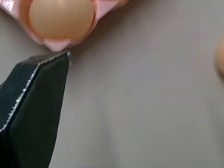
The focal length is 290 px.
how far away is point 81,6 from the camera in this shot
Answer: It's about 7.1 inches away.
Tell me whether point 74,46 is closer to the camera than point 126,153. Write 1 for yes and 0 for no.
Answer: 0
How far away does point 102,123 sit from the point where this was shot?
Answer: Roughly 7.2 inches.
What depth would a depth sensor at the camera report for point 0,1?
Answer: That's 7.6 inches.
